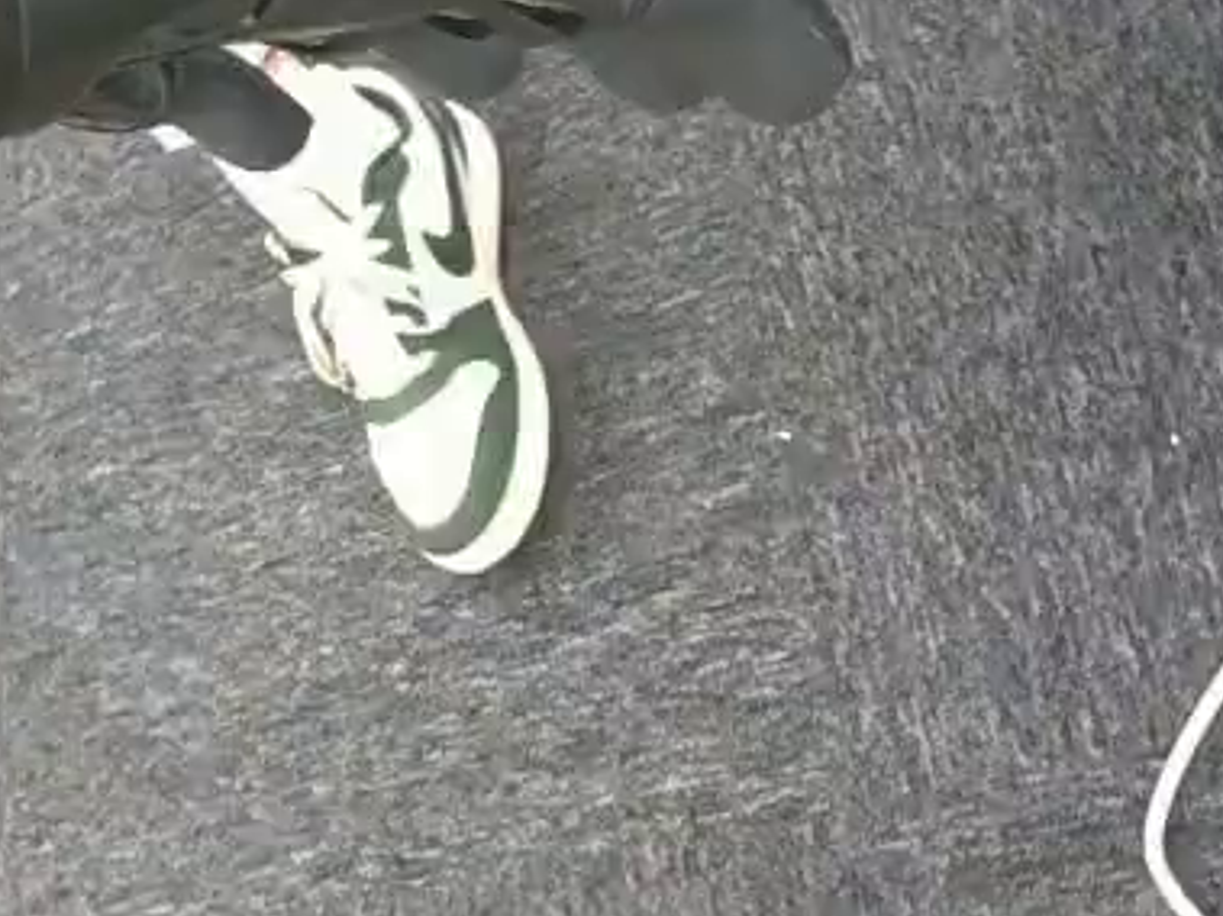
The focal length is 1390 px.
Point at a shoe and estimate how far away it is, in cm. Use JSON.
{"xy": [379, 204], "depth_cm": 62.3}
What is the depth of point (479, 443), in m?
0.617
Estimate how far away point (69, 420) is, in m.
0.790
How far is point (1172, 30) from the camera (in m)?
0.541
